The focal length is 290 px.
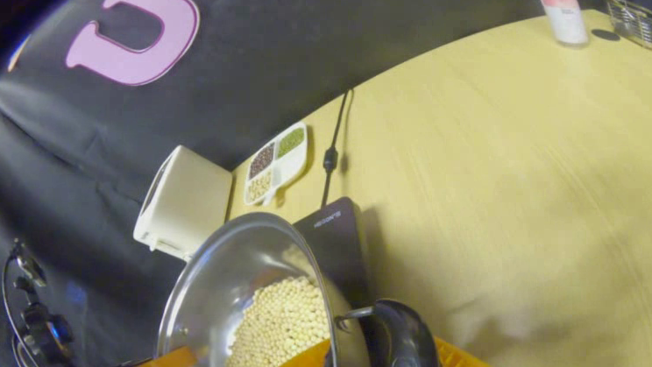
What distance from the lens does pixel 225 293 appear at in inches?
10.95

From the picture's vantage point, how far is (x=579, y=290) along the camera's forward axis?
0.433 ft

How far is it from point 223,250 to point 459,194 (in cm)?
25.0

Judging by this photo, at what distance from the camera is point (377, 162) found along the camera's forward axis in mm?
374

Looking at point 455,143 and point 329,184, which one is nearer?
point 455,143

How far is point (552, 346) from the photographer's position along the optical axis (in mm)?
122

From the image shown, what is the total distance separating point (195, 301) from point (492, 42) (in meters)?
0.635

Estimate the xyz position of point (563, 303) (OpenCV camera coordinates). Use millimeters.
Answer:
(176, 96, 136)

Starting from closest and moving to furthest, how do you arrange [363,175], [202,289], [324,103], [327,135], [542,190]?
[542,190] < [202,289] < [363,175] < [327,135] < [324,103]

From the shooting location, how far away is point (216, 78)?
1.536 feet

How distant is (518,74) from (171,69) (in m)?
0.570

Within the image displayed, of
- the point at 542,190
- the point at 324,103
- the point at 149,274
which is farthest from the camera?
the point at 149,274

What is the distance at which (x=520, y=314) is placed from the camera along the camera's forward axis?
0.157 m

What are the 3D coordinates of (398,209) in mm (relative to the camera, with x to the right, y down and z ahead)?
(80, 33, 305)

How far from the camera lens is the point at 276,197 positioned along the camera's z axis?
1.567 ft

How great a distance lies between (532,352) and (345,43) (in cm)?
55.7

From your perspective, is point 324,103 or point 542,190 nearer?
point 542,190

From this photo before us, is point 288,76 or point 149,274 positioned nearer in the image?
point 288,76

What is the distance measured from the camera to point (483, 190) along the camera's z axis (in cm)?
25.0

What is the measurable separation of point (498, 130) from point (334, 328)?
0.296m

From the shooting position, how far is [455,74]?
1.269ft

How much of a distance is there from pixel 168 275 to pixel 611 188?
1025 mm

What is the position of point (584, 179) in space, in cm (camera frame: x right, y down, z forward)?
(23.5, -1.8, 18.1)
